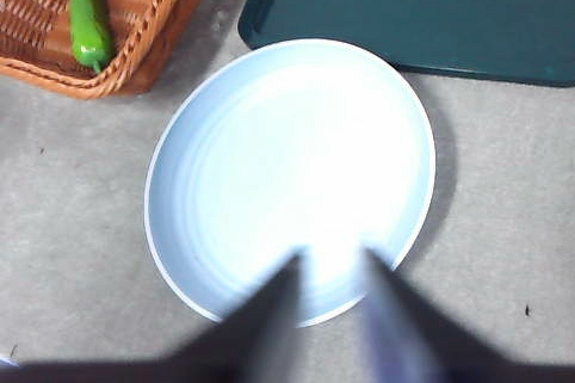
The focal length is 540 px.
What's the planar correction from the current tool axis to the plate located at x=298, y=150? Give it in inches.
1.0 inches to the left, 2.4 inches down

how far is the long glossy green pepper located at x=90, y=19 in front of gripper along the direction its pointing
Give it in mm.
336 millimetres

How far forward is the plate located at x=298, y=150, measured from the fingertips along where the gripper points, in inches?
9.8 inches

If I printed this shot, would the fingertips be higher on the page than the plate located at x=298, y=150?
no

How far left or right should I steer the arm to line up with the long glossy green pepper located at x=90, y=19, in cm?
19.4 centimetres to the left

